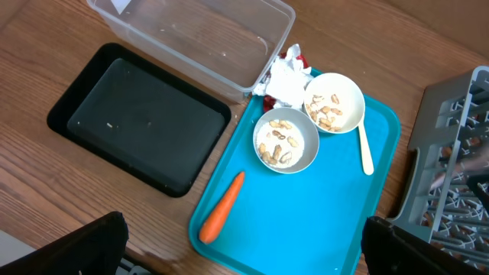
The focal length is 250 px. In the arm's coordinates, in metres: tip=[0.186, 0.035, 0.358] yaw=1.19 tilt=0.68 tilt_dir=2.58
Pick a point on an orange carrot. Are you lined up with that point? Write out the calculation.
Orange carrot: at (215, 222)
Going straight down, the gripper lands at: (215, 197)
Gap right in the picture ≈ 0.000 m
Gap up in the picture ≈ -0.040 m
Picture right, in the arm's axes = (cos(yaw), sin(yaw)) = (cos(1.19), sin(1.19)) = (0.372, 0.928)
Picture up, in the arm's axes = (-sin(yaw), cos(yaw)) = (-0.928, 0.372)
Move = gap right * picture right + gap up * picture up = 0.000 * (0.372, 0.928) + (-0.040) * (-0.928, 0.372) = (0.037, -0.015) m
Target = tip + move = (0.186, 0.035) + (0.037, -0.015) = (0.223, 0.020) m
Distance to move = sqrt(0.037^2 + (-0.015)^2) = 0.040 m
Lined up (within 0.02 m)? 0.040 >= 0.02, so no
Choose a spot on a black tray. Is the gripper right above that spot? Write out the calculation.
Black tray: at (130, 111)
Going straight down, the gripper lands at: (215, 197)
Gap right in the picture ≈ -0.164 m
Gap up in the picture ≈ 0.155 m
Picture right, in the arm's axes = (cos(yaw), sin(yaw)) = (cos(1.19), sin(1.19)) = (0.372, 0.928)
Picture up, in the arm's axes = (-sin(yaw), cos(yaw)) = (-0.928, 0.372)
Move = gap right * picture right + gap up * picture up = -0.164 * (0.372, 0.928) + 0.155 * (-0.928, 0.372) = (-0.205, -0.095) m
Target = tip + move = (0.186, 0.035) + (-0.205, -0.095) = (-0.019, -0.060) m
Distance to move = sqrt((-0.205)^2 + (-0.095)^2) = 0.226 m
Lined up (within 0.02 m)? 0.226 >= 0.02, so no
